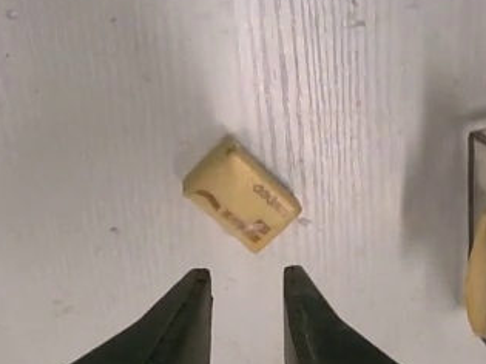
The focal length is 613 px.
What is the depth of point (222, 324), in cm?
22.2
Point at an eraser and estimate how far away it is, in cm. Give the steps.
Position in the image: (243, 193)
Opposite edges: (202, 159), (279, 232)
Span in pixels = sqrt((279 - 202)**2 + (232 - 159)**2) = 106 px
Physical span ~ 3.4 cm
Distance = focal length * physical span / span in pixels = 613 * 3.4 / 106 = 19.7 cm
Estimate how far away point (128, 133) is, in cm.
18.8
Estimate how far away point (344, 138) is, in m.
0.20
